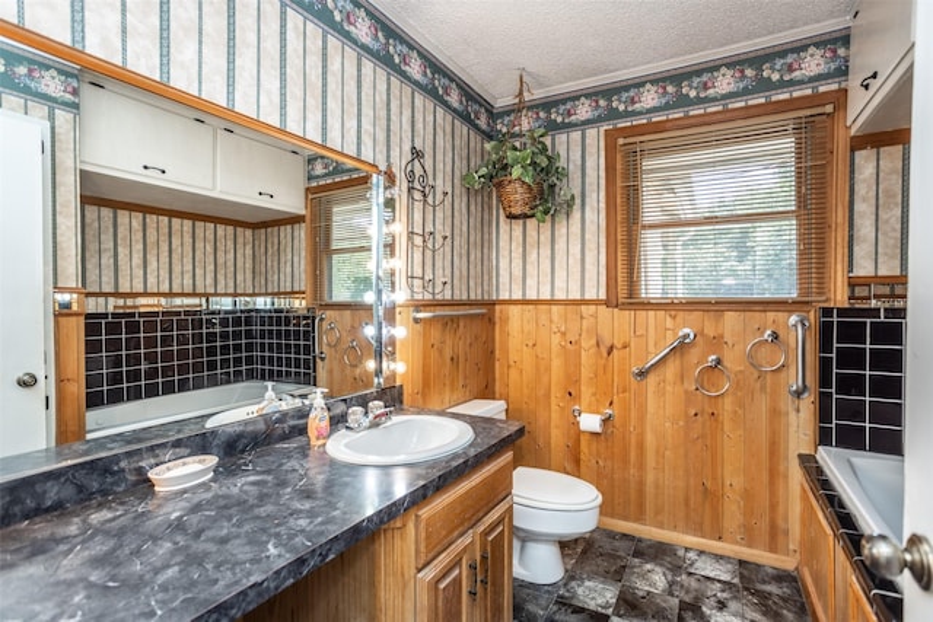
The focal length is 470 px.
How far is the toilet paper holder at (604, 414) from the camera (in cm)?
264.0
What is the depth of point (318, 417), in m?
1.548
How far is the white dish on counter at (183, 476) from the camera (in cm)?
120.7
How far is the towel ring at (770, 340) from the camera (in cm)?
226.0
